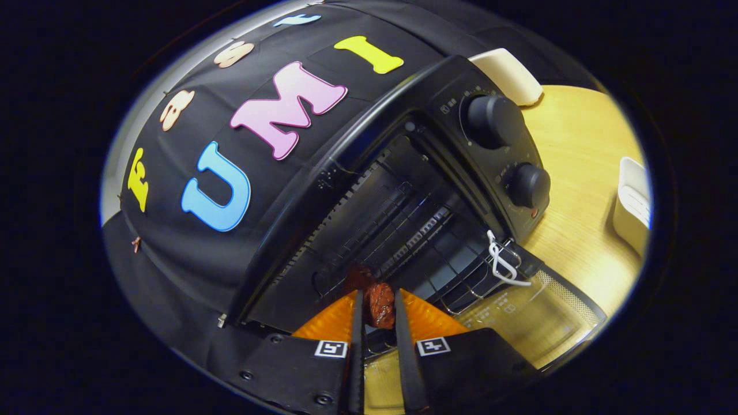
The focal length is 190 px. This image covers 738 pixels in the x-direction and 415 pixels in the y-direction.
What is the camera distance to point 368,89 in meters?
0.515

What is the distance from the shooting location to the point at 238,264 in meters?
0.569

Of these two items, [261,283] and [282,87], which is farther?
[282,87]

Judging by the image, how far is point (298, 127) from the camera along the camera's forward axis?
1.702 ft

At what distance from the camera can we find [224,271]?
546 mm

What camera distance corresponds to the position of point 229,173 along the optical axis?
1.634 feet

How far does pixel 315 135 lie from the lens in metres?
0.541

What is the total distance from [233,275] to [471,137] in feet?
2.775

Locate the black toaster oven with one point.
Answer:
[403, 190]

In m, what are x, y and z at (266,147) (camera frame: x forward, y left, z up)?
(0.513, 0.359, 0.256)

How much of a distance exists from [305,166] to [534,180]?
1.977 feet

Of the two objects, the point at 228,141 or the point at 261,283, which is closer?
the point at 261,283

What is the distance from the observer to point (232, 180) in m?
0.508

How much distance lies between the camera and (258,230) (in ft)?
1.907

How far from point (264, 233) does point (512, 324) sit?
71.0cm

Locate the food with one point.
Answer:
(379,302)

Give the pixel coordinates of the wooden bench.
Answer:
(576, 173)

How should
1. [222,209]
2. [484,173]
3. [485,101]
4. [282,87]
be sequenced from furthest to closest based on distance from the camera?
[222,209] → [282,87] → [484,173] → [485,101]

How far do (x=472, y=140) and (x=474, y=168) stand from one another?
0.017 metres

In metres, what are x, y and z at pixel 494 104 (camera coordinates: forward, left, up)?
(0.061, -0.058, 0.062)
